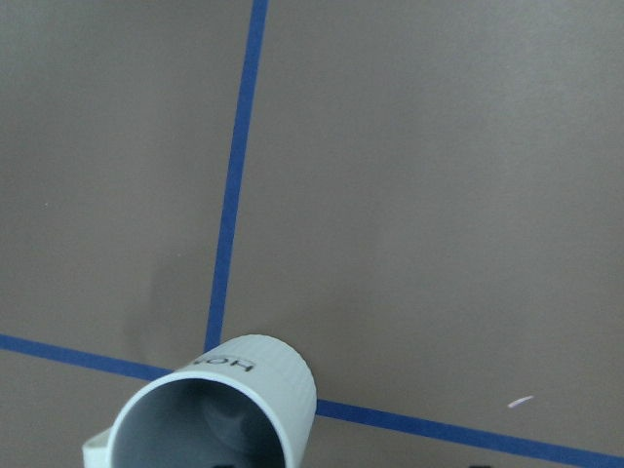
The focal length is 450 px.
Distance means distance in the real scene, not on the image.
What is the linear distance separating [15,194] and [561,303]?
0.35 m

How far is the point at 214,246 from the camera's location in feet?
0.94

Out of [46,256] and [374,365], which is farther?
[46,256]

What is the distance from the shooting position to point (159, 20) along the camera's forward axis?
0.29m

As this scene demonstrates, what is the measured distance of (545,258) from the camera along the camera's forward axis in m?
0.26

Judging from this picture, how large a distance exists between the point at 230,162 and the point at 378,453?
199 millimetres

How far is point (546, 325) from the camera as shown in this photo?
0.26 meters

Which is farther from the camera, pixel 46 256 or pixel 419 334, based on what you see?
pixel 46 256

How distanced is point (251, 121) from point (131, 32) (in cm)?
10.2

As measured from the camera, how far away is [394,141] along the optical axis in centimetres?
27.3

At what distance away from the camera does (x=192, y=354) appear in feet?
0.94

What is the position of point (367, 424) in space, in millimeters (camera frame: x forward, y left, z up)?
(269, -32, -115)

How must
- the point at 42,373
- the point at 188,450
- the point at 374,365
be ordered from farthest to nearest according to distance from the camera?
the point at 42,373
the point at 374,365
the point at 188,450

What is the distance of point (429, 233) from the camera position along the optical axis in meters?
0.27

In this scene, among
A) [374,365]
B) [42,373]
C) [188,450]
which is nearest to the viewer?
[188,450]

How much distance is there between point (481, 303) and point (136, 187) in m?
0.23

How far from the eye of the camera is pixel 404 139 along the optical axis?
0.27 meters

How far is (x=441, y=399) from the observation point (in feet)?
0.87

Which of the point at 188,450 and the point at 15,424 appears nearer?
the point at 188,450

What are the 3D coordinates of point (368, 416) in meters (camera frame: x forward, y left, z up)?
(0.269, -0.033, -0.110)

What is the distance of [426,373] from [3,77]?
34.2cm

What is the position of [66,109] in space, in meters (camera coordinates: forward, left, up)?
(0.302, 0.165, 0.082)

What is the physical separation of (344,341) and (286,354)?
3.8 centimetres
